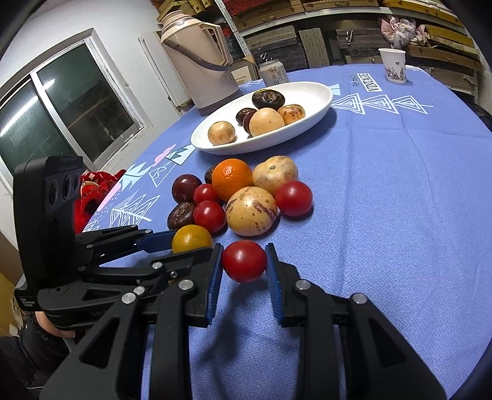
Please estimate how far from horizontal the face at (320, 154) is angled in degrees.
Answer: 0
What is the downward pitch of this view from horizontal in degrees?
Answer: 40
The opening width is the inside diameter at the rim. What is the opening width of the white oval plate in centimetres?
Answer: 24.4
